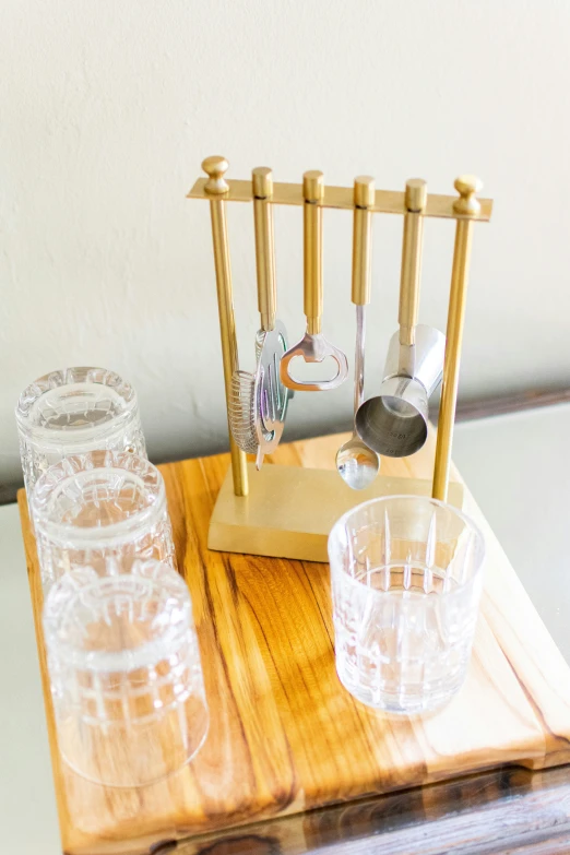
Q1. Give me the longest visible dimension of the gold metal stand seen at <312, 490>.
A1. 0.249 metres.

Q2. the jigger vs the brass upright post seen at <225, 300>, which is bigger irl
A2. The brass upright post.

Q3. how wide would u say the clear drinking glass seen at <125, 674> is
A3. 0.085 metres.

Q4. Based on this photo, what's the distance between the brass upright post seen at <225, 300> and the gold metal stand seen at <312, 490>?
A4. 0.157 metres.

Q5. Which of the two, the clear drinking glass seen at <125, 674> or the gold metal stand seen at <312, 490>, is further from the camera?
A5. The gold metal stand.

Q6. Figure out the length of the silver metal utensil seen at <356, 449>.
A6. 0.192 metres.

